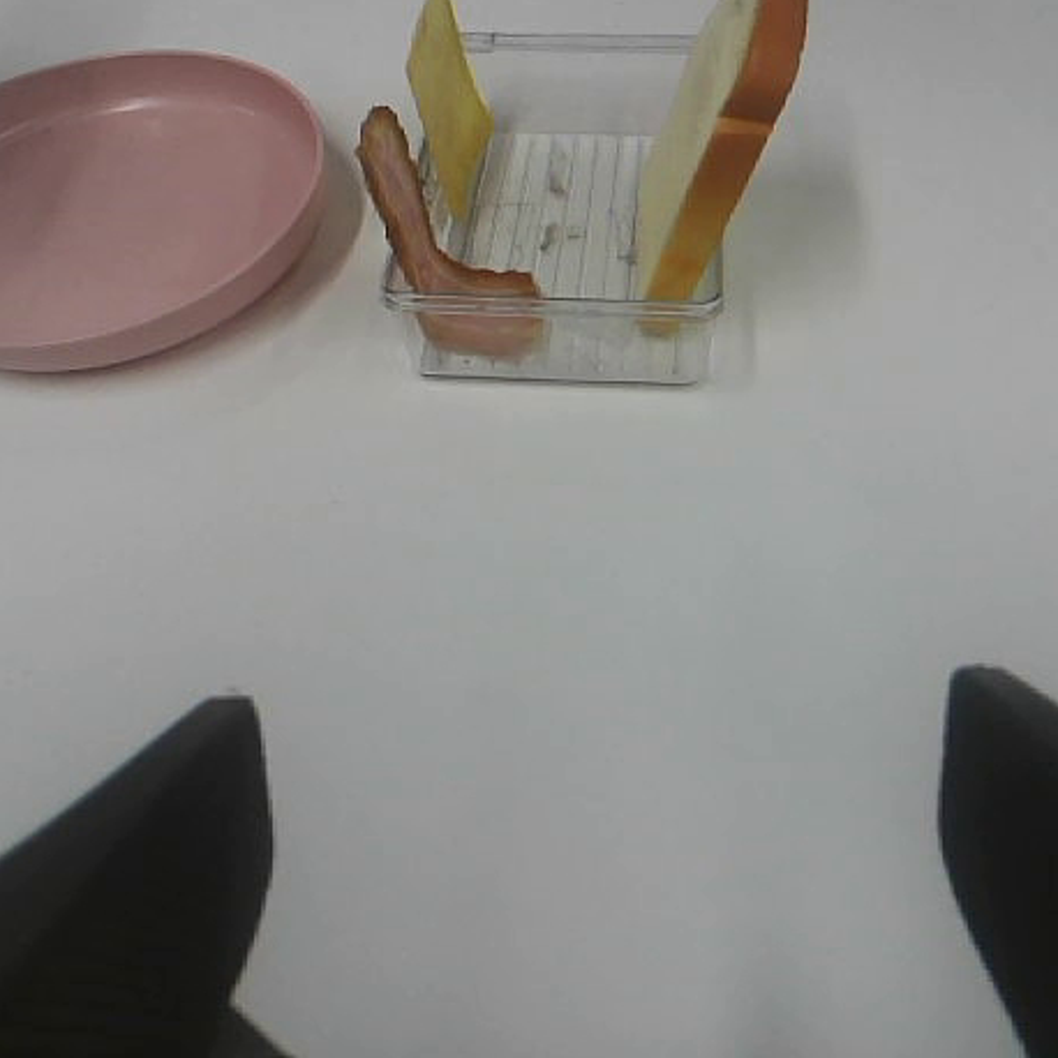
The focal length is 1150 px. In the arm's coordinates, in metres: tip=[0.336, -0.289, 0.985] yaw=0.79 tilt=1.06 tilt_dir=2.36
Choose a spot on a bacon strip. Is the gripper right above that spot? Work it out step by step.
Bacon strip: at (497, 331)
Spot straight below the gripper: below the picture
Offset right in the picture ~ -0.028 m
Offset up in the picture ~ 0.277 m
Picture right, in the arm's axes = (cos(yaw), sin(yaw)) = (cos(0.79), sin(0.79)) = (0.704, 0.710)
Picture up, in the arm's axes = (-sin(yaw), cos(yaw)) = (-0.710, 0.704)
Move = offset right * picture right + offset up * picture up = -0.028 * (0.704, 0.710) + 0.277 * (-0.710, 0.704) = (-0.216, 0.175) m
Target = tip + move = (0.336, -0.289) + (-0.216, 0.175) = (0.120, -0.114) m
Distance to move = sqrt((-0.216)**2 + 0.175**2) = 0.278 m
Lined up (within 0.02 m)? 0.278 >= 0.02, so no
